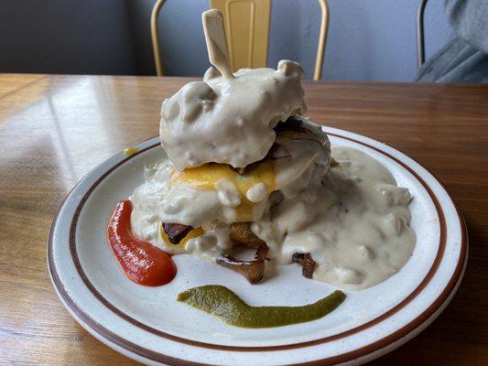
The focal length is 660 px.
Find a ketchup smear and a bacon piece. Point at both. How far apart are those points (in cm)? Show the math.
Ketchup smear: at (137, 251), depth ≈ 41.8 cm
Bacon piece: at (247, 265), depth ≈ 39.8 cm
Gap across the image ≈ 6.9 cm
Depth gap = 41.8 − 39.8 = 2.0 cm
Distance = √(gap across the image² + depth gap²) = √(6.9² + 2.0²) = 7.2 cm
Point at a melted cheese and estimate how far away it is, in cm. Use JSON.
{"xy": [232, 176], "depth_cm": 40.1}
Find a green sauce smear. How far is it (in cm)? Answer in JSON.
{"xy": [255, 314], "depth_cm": 37.3}
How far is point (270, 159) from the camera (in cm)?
40.4
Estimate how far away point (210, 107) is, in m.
0.391
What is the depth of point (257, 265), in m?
0.395
